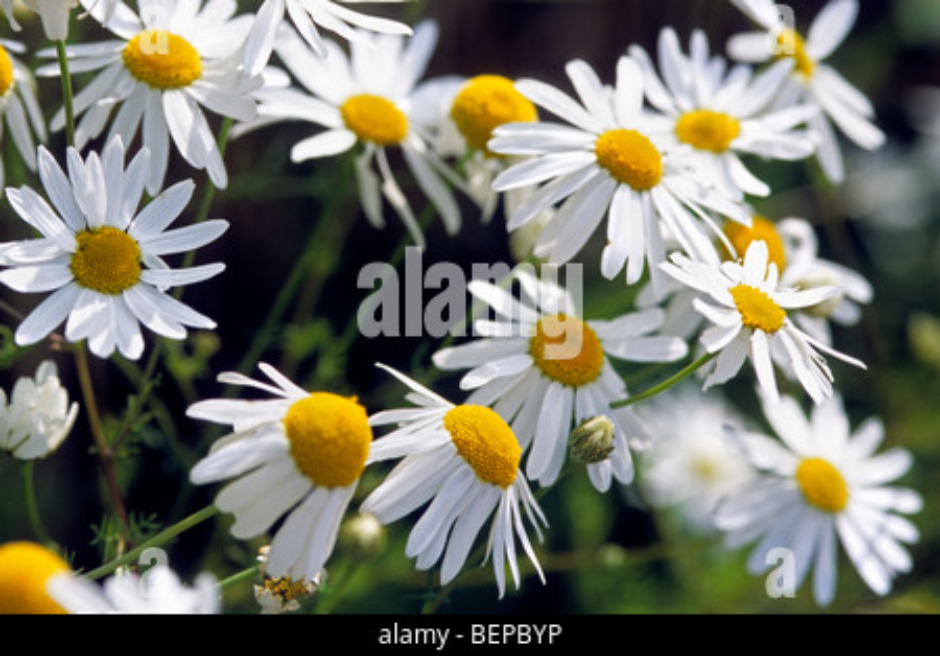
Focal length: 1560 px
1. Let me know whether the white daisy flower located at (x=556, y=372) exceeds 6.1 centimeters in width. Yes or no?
No
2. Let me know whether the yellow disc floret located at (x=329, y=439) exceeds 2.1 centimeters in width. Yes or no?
No
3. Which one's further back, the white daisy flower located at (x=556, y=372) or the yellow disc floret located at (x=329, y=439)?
The white daisy flower
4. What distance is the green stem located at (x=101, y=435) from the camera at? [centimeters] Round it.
Approximately 20 centimeters
